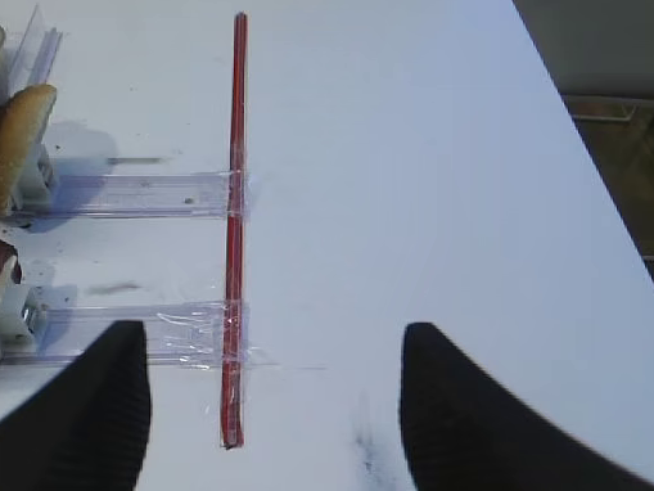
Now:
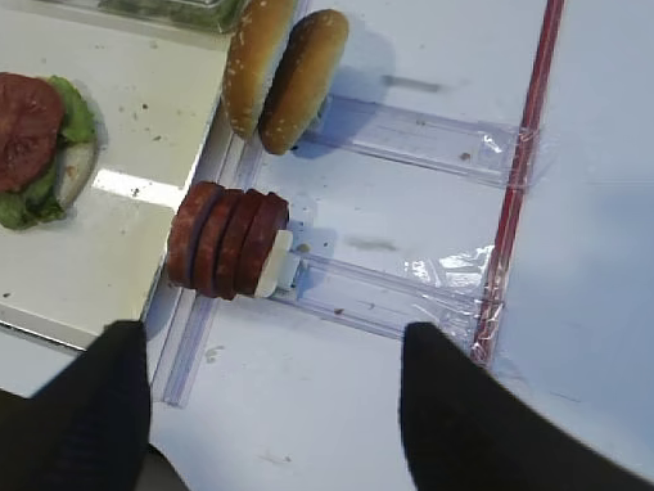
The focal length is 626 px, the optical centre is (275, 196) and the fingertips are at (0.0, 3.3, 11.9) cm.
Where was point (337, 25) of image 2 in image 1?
[44, 87]
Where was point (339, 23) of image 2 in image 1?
[47, 87]
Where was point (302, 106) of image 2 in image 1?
[15, 142]
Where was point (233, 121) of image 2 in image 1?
out of view
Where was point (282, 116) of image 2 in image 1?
out of view
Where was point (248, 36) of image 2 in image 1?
out of view
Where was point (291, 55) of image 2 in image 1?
[2, 107]
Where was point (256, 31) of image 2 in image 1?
out of view
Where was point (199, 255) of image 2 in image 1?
out of view
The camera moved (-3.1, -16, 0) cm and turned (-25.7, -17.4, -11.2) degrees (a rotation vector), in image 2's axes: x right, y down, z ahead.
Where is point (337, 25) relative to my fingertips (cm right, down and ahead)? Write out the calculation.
Match in image 1: (44, 87)
Lens distortion: small
Corrected for the turn = (44, 87) rotated by (25.7, 17.4, 11.2) degrees = (279, -267)
Disparity in y = -267 - 25 = -292 px
Pixels from centre = -267 - 196 = -463 px
Depth = (focal length * move down - pixels from centre * move ahead) / disparity = (626 * (-16) - (-463) * 0) / (-292) = (-10016 - 0) / (-292) = -10016 / (-292) = 34.3 cm
Right of the camera = (x - centre x) * depth / focal length = (337 - 275) * 34.3 / 626 = 3.4 cm
Down from the camera = (y - centre y) * depth / focal length = (25 - 196) * 34.3 / 626 = -9.4 cm
Offset = (right, down, depth) - fingertips = (3.4, -9.4, 34.3) - (0.0, 3.3, 11.9) = (3.4, -12.7, 22.4) cm
Between the fingers? no
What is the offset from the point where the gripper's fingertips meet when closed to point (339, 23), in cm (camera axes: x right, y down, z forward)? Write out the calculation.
Match in image 1: (47, 87)
Lens distortion: small
Corrected for the turn = (47, 87) rotated by (25.7, 17.4, 11.2) degrees = (282, -266)
Disparity in y = -266 - 23 = -289 px
Pixels from centre = -266 - 196 = -462 px
Depth = (focal length * move down - pixels from centre * move ahead) / disparity = (626 * (-16) - (-462) * 0) / (-289) = (-10016 - 0) / (-289) = -10016 / (-289) = 34.7 cm
Right of the camera = (x - centre x) * depth / focal length = (339 - 275) * 34.7 / 626 = 3.5 cm
Down from the camera = (y - centre y) * depth / focal length = (23 - 196) * 34.7 / 626 = -9.6 cm
Offset = (right, down, depth) - fingertips = (3.5, -9.6, 34.7) - (0.0, 3.3, 11.9) = (3.5, -12.9, 22.8) cm
Between the fingers? no
